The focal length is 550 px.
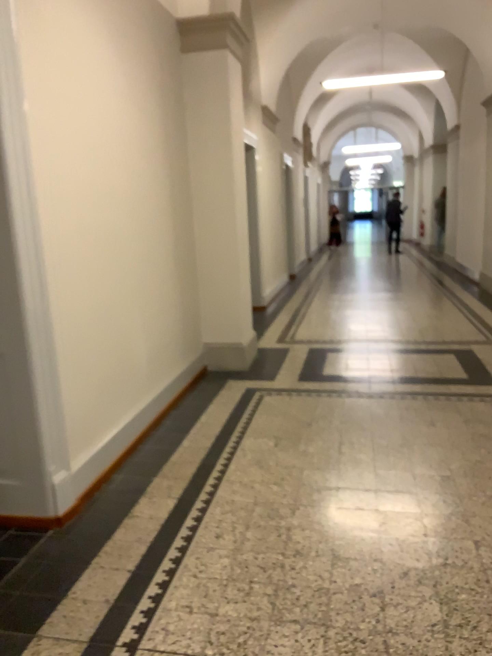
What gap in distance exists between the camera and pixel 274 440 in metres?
3.52

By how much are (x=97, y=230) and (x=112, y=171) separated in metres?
0.46

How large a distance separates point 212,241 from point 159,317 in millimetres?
1152

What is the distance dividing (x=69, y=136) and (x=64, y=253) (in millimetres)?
627

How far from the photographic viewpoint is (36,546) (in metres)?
2.46

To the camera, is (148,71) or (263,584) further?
(148,71)

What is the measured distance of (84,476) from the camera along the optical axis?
2.93m

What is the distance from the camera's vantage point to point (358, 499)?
2.75m

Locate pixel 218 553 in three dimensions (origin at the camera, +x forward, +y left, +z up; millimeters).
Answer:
(2373, 125, -977)

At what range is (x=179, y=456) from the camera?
11.0 ft

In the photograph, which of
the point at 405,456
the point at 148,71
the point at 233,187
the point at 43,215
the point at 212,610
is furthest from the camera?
the point at 233,187

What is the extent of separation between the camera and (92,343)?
306cm

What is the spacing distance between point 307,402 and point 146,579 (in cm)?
219

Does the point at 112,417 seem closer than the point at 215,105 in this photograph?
Yes

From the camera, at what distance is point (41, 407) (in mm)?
2553

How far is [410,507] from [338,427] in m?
1.04

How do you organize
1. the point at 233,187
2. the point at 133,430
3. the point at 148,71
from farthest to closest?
the point at 233,187 → the point at 148,71 → the point at 133,430

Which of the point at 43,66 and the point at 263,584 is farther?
the point at 43,66

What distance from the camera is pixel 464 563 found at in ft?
7.35

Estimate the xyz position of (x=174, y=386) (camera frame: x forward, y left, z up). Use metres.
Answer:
(4.33, 0.57, -0.48)

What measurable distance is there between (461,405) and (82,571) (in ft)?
9.30

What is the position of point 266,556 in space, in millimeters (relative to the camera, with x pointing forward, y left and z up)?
(2342, -83, -975)

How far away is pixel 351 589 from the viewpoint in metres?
2.12
